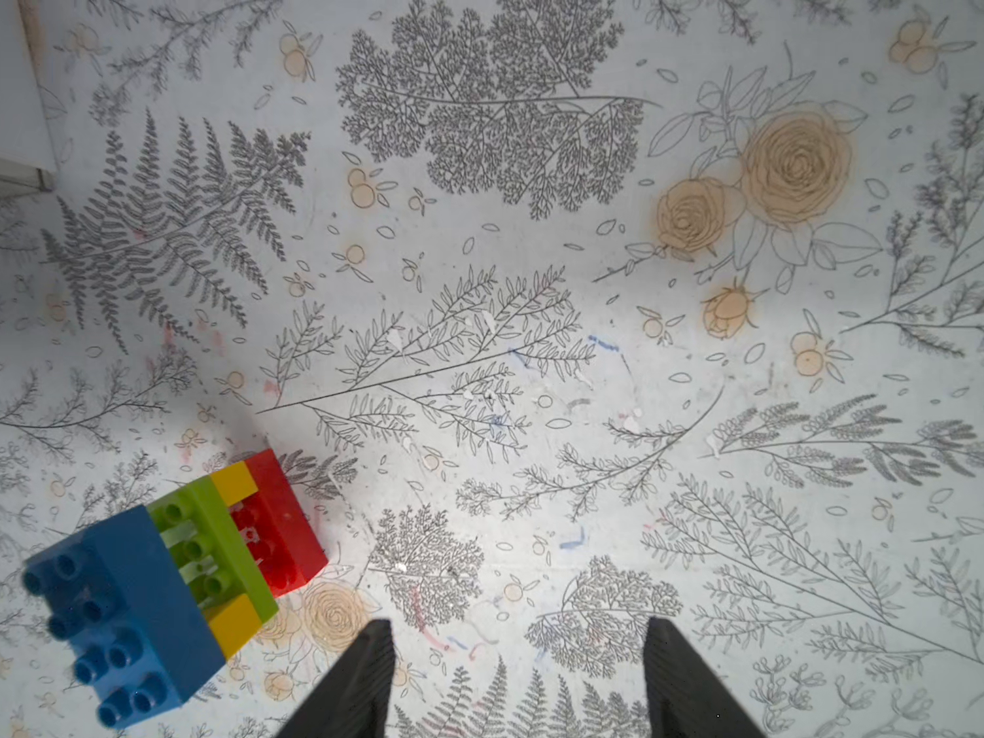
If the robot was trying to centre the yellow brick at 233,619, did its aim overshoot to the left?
no

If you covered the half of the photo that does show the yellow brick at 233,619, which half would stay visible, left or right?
right

